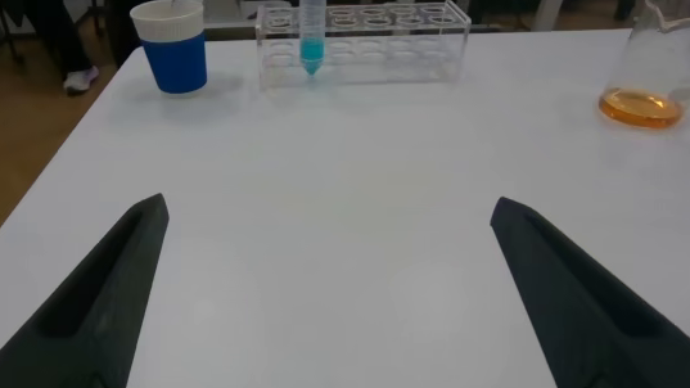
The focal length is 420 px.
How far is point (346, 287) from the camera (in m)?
0.284
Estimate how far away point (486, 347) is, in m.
0.248
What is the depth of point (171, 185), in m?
0.370
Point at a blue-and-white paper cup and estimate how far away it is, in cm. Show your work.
Pixel: (168, 22)
Edges: (143, 48), (204, 44)
Span in the image = sqrt((204 - 143)^2 + (48 - 44)^2) = 61 px
True span ≈ 6.5 cm
Depth = focal length * true span / span in the image = 420 * 6.5 / 61 = 44.8 cm
